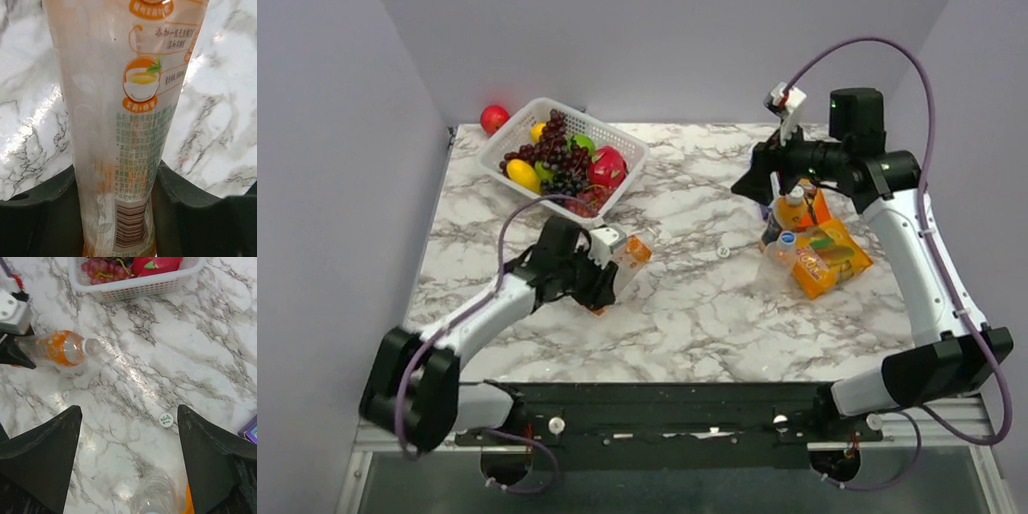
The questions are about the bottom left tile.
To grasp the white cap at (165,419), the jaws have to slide right.
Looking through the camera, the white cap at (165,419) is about 0.435 m away.
